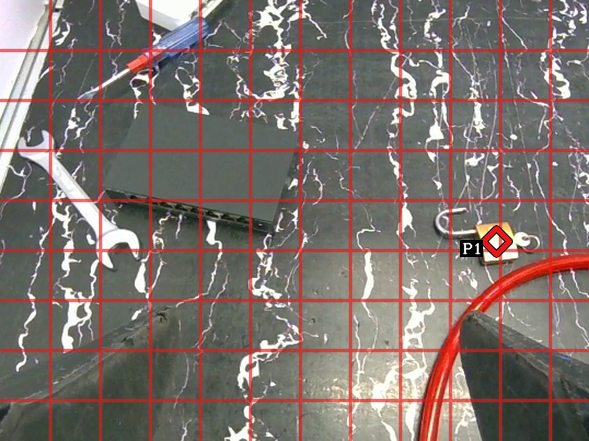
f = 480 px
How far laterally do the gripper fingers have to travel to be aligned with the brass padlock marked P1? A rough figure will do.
Probably 15 centimeters to the right.
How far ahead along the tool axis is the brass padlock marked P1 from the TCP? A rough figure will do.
Around 20 centimeters forward.
